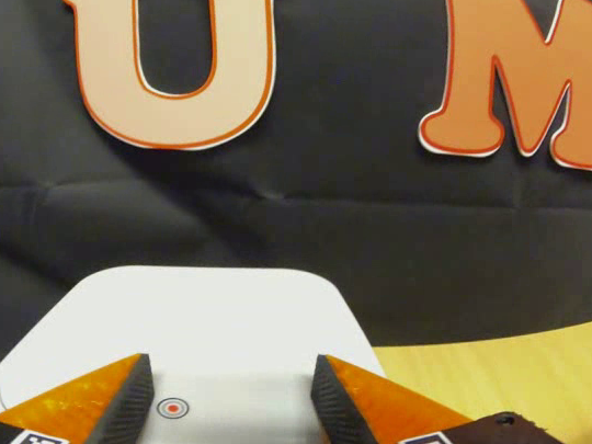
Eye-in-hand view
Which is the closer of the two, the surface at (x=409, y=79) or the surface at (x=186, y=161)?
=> the surface at (x=409, y=79)
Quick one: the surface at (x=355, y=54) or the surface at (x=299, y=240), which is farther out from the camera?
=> the surface at (x=299, y=240)
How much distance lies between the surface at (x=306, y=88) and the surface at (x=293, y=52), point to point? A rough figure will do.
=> 5 cm
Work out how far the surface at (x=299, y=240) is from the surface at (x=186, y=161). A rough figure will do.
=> 20 cm
